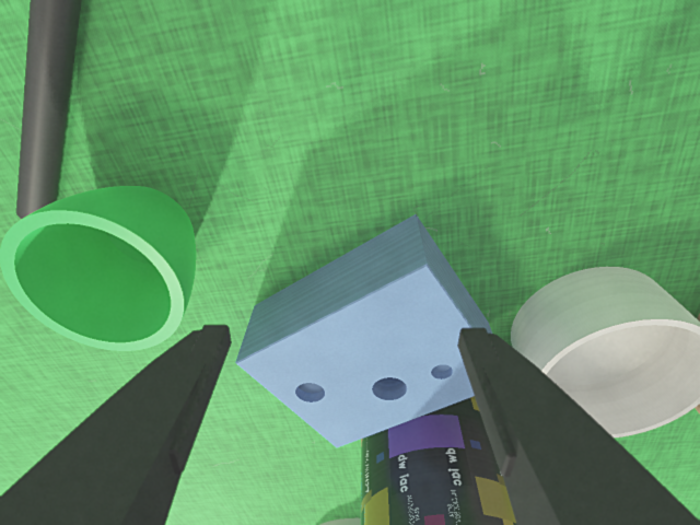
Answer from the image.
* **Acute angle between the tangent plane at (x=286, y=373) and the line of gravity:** 90 degrees
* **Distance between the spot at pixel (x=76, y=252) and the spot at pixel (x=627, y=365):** 25.2 cm
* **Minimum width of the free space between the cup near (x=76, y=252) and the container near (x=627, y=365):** 14.0 cm
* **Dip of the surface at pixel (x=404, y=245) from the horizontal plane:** 90 degrees
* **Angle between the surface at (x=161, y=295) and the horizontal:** 75 degrees
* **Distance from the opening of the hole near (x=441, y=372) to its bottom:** 0.4 cm
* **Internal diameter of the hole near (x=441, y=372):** 0.9 cm
